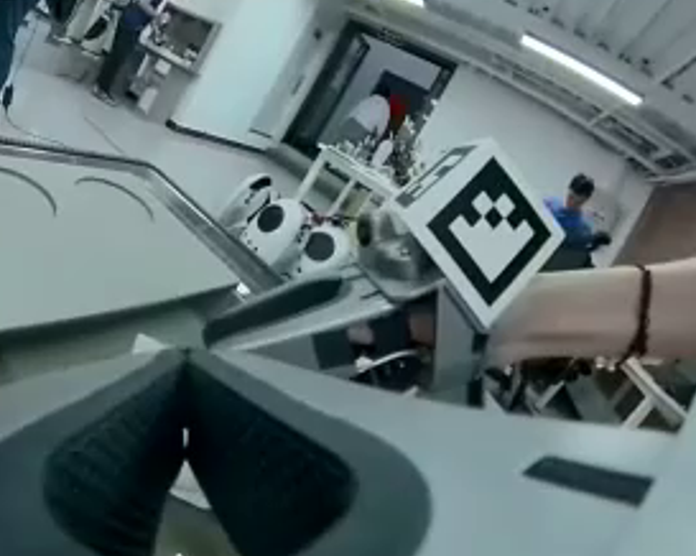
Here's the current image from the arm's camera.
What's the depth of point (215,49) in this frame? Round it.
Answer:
around 326cm
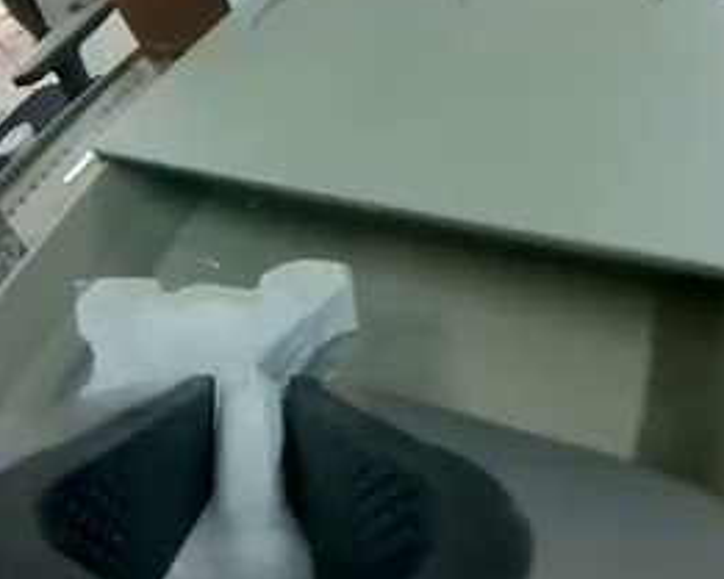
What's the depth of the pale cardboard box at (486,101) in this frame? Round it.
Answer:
around 12cm
